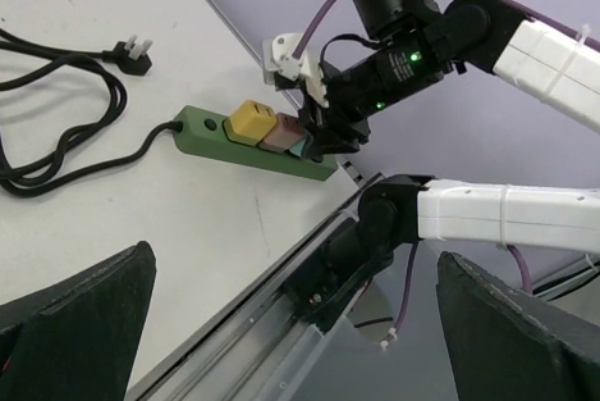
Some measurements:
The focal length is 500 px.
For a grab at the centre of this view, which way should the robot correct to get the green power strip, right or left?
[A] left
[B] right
[A]

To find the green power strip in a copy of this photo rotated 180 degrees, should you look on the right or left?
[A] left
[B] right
[B]

